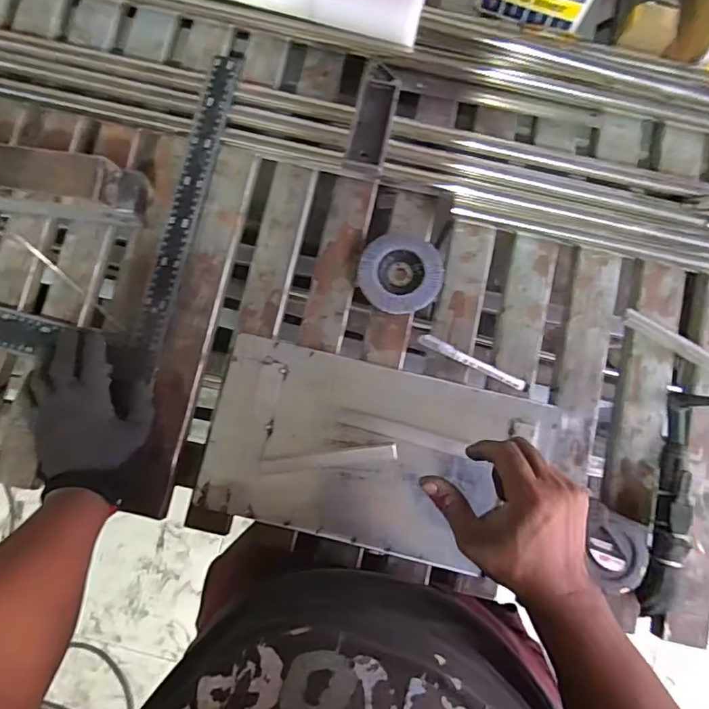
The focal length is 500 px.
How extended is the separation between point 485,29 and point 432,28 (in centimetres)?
6.9

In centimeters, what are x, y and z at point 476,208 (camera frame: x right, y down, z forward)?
(14.9, -17.8, 62.4)

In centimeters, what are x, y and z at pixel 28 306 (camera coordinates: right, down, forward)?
(-39.2, -5.7, 58.9)

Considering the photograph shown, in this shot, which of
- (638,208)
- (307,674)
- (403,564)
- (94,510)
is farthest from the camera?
(638,208)

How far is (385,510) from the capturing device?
56.0 cm

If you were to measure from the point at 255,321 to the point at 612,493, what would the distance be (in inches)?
17.71

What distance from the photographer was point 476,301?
596mm

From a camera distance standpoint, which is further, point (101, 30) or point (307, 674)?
point (101, 30)

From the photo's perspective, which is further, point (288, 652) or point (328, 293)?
point (328, 293)

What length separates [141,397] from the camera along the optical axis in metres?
0.562

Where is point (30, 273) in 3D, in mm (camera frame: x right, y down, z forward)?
(-389, -97, 589)

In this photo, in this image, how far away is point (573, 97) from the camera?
0.628 metres

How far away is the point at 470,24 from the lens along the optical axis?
63.4 centimetres

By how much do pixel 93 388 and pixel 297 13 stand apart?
1.621 feet

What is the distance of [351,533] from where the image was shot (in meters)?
0.553

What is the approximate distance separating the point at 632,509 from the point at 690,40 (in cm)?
56.5

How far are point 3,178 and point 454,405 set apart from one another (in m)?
0.558

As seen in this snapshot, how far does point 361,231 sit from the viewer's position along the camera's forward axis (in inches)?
23.85

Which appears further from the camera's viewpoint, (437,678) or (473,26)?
(473,26)

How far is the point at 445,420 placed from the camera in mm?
566

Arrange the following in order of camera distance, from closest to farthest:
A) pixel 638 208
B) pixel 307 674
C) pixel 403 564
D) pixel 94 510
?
pixel 307 674 → pixel 94 510 → pixel 403 564 → pixel 638 208

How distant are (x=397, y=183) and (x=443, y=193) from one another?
5.8cm

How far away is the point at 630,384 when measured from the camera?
0.591m
